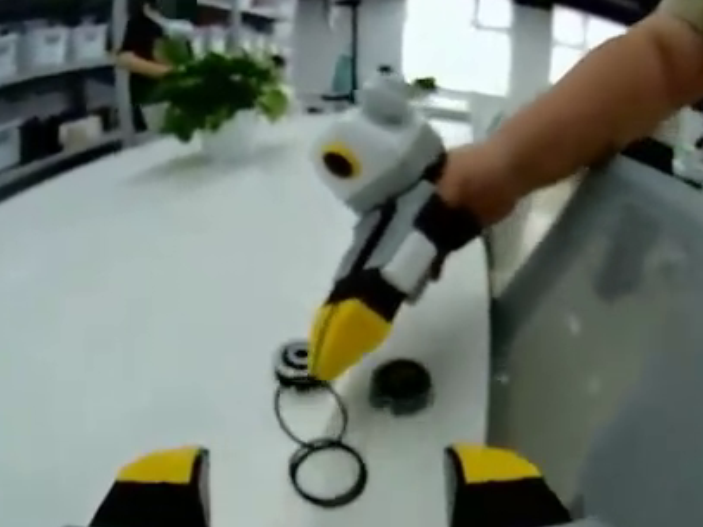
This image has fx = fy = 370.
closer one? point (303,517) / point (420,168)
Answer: point (303,517)
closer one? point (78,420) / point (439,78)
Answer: point (78,420)
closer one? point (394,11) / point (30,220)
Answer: point (30,220)
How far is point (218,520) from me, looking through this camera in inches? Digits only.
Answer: 6.2
